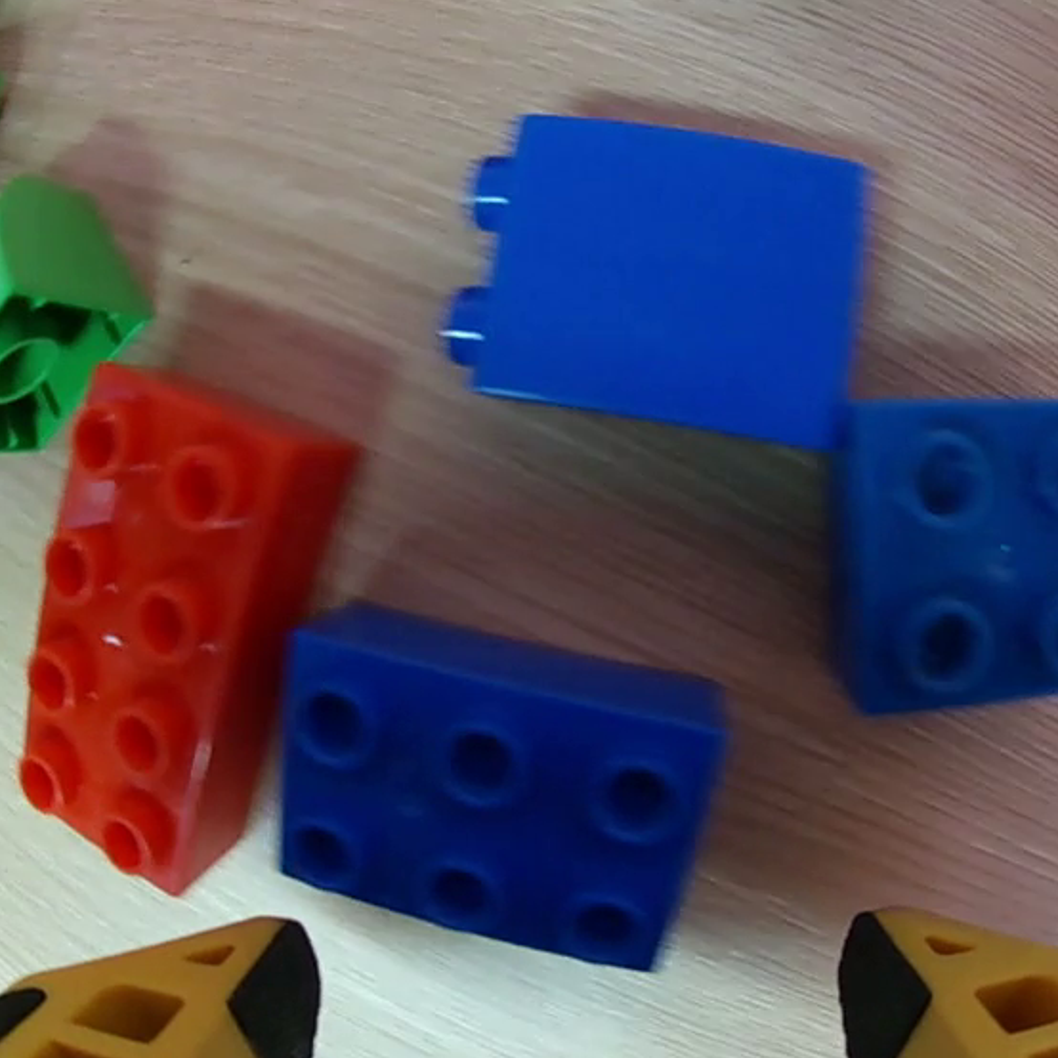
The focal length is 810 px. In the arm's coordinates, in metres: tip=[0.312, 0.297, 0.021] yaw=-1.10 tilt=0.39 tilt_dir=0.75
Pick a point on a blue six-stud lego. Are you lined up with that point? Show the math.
Blue six-stud lego: at (503, 785)
Spot straight below the gripper: (595, 911)
Offset right in the image ≈ -0.008 m
Offset up in the image ≈ 0.026 m
Image right, in the arm's axes = (cos(yaw), sin(yaw)) = (cos(-1.10), sin(-1.10)) = (0.454, -0.891)
Image up, in the arm's axes = (-sin(yaw), cos(yaw)) = (0.891, 0.454)
Move = offset right * image right + offset up * image up = -0.008 * (0.454, -0.891) + 0.026 * (0.891, 0.454) = (0.020, 0.019) m
Target = tip + move = (0.312, 0.297) + (0.020, 0.019) = (0.332, 0.316) m
Length of the move = sqrt(0.020^2 + 0.019^2) = 0.028 m
Lined up (within 0.02 m)? 0.028 >= 0.02, so no
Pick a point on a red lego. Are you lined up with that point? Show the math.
Red lego: at (170, 623)
Spot straight below the gripper: (595, 911)
Offset right in the image ≈ -0.047 m
Offset up in the image ≈ 0.042 m
Image right, in the arm's axes = (cos(yaw), sin(yaw)) = (cos(-1.10), sin(-1.10)) = (0.454, -0.891)
Image up, in the arm's axes = (-sin(yaw), cos(yaw)) = (0.891, 0.454)
Move = offset right * image right + offset up * image up = -0.047 * (0.454, -0.891) + 0.042 * (0.891, 0.454) = (0.016, 0.061) m
Target = tip + move = (0.312, 0.297) + (0.016, 0.061) = (0.328, 0.358) m
Length of the move = sqrt(0.016^2 + 0.061^2) = 0.063 m
Lined up (within 0.02 m)? 0.063 >= 0.02, so no
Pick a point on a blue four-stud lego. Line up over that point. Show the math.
Blue four-stud lego: at (976, 552)
Spot straight below the gripper: (595, 911)
Offset right in the image ≈ 0.040 m
Offset up in the image ≈ 0.050 m
Image right, in the arm's axes = (cos(yaw), sin(yaw)) = (cos(-1.10), sin(-1.10)) = (0.454, -0.891)
Image up, in the arm's axes = (-sin(yaw), cos(yaw)) = (0.891, 0.454)
Move = offset right * image right + offset up * image up = 0.040 * (0.454, -0.891) + 0.050 * (0.891, 0.454) = (0.063, -0.013) m
Target = tip + move = (0.312, 0.297) + (0.063, -0.013) = (0.375, 0.284) m
Length of the move = sqrt(0.063^2 + (-0.013)^2) = 0.064 m
Lined up already (within 0.02 m)? 0.064 >= 0.02, so no
